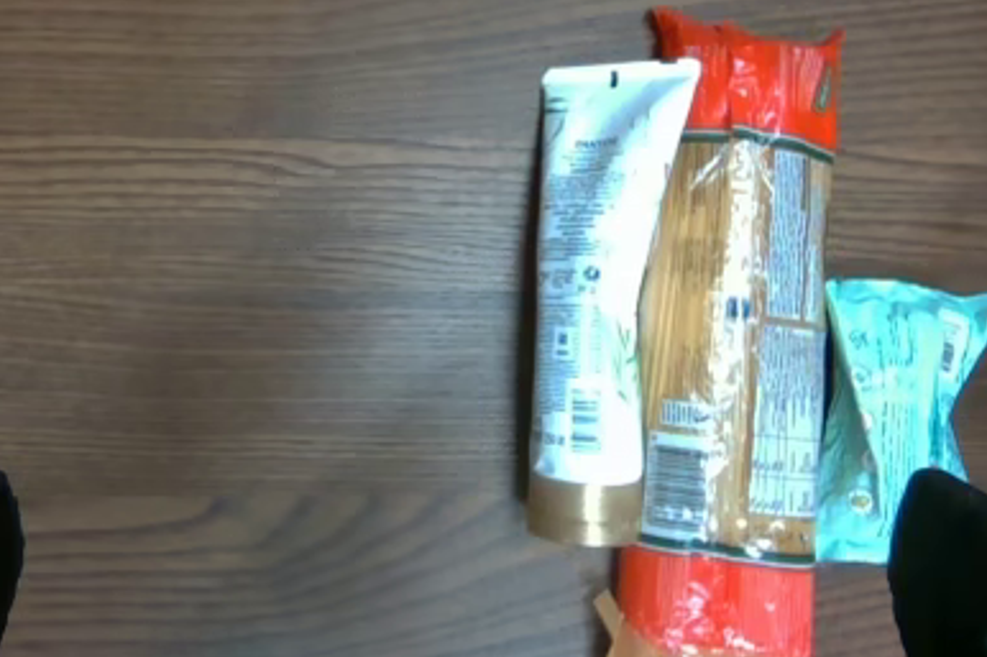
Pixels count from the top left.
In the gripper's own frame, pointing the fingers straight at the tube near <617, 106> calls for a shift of 7.8cm right and 4.5cm down.
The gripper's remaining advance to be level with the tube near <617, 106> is 28.7cm.
